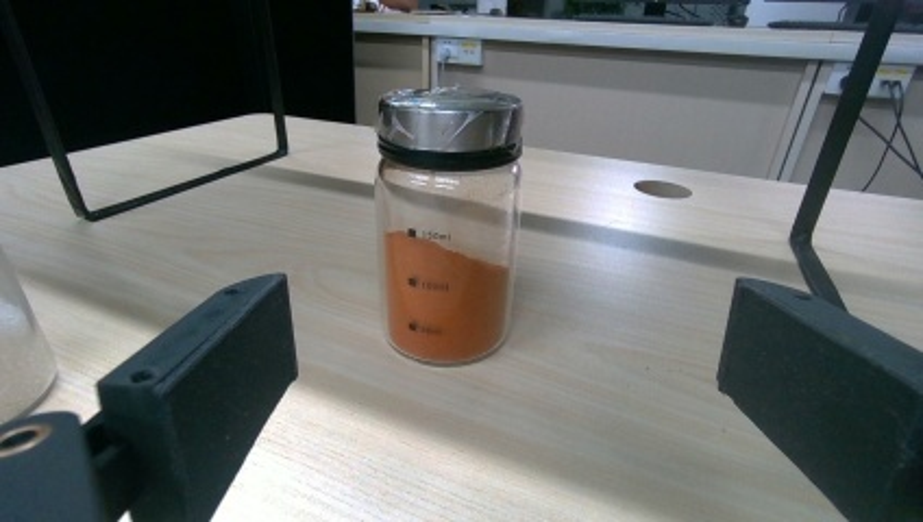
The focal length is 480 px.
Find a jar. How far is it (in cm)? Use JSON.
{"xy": [449, 142], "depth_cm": 17.0}
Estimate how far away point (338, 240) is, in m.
0.33
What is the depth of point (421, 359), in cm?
21.8
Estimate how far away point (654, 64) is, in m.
1.53
